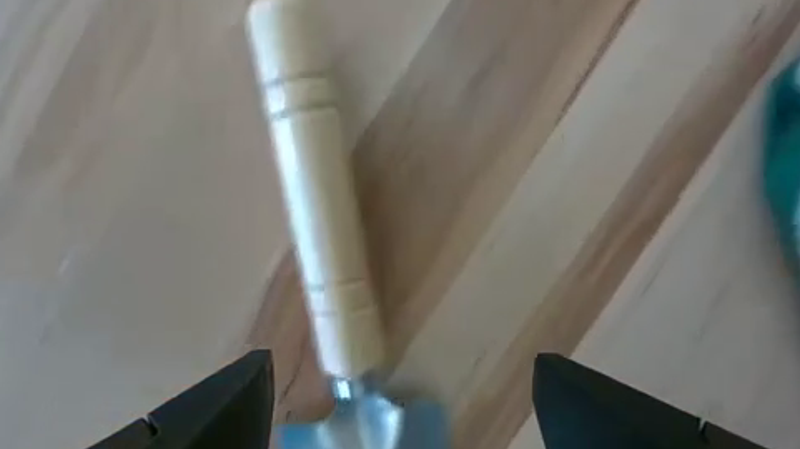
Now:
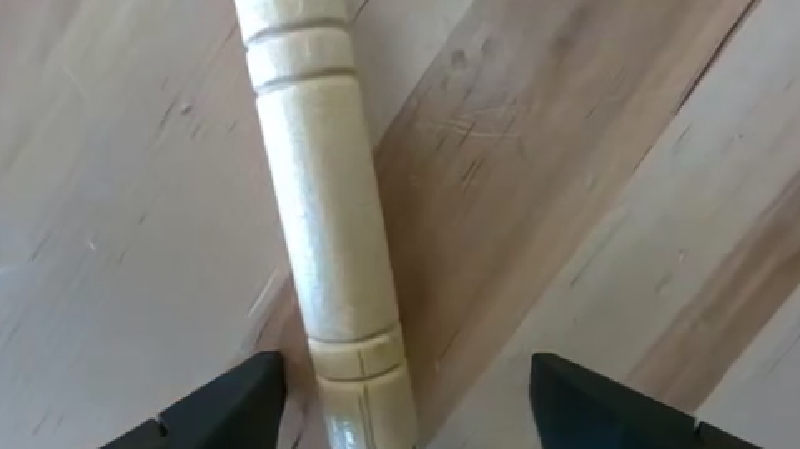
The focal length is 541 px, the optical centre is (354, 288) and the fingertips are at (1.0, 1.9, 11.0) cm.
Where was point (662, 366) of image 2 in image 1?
[555, 310]
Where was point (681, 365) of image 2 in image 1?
[567, 308]
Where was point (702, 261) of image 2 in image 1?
[578, 232]
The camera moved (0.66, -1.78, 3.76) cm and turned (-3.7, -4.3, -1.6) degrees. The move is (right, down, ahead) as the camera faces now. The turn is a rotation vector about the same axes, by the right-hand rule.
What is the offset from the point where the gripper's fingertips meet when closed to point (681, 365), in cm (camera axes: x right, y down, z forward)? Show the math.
In image 1: (567, 308)
Lens distortion: small
Without the rotation = (567, 308) rotated by (3.7, 4.3, 1.6) degrees = (615, 280)
Parallax in y = 280 − 365 = -85 px
Pixels from centre = 280 − 288 = -8 px
Depth = (focal length × move down − pixels from centre × move ahead) / parallax = (541 × (-1.78) − (-8) × 3.76) / (-85) = (-962.98 − (-30.08)) / (-85) = -932.9 / (-85) = 11.0 cm
Right of the camera = (x − centre x) × depth / focal length = (681 − 354) × 11.0 / 541 = 6.6 cm
Down from the camera = (y − centre y) × depth / focal length = (365 − 288) × 11.0 / 541 = 1.6 cm
From the fingertips = (right, down, depth) − fingertips = (6.6, 1.6, 11.0) − (1.0, 1.9, 11.0) = (5.6, -0.3, 0.0) cm
Between the fingers? no
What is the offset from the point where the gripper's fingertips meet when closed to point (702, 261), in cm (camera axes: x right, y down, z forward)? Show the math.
In image 1: (578, 232)
Lens distortion: small
Without the rotation = (578, 232) rotated by (3.7, 4.3, 1.6) degrees = (631, 201)
Parallax in x = 631 − 702 = -71 px
Pixels from centre = 631 − 354 = 277 px
Depth = (focal length × move right − pixels from centre × move ahead) / parallax = (541 × 0.66 − 277 × 3.76) / (-71) = (357.06 − 1041.52) / (-71) = -684.46 / (-71) = 9.6 cm
Right of the camera = (x − centre x) × depth / focal length = (702 − 354) × 9.6 / 541 = 6.2 cm
Down from the camera = (y − centre y) × depth / focal length = (261 − 288) × 9.6 / 541 = -0.5 cm
From the fingertips = (right, down, depth) − fingertips = (6.2, -0.5, 9.6) − (1.0, 1.9, 11.0) = (5.2, -2.4, -1.4) cm
Between the fingers? no
